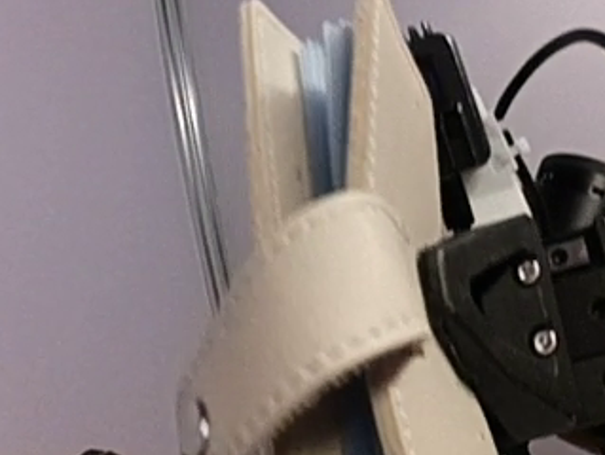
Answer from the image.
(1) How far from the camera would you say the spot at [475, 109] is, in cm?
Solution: 21.2 centimetres
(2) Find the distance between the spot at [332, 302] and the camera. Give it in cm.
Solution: 7.7 centimetres
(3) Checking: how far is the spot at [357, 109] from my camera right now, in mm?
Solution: 99 millimetres
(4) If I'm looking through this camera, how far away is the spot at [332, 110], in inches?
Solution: 4.3 inches
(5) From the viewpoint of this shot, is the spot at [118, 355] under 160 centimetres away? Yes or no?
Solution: yes
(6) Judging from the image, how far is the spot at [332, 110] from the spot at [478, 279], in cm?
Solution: 7.4 centimetres
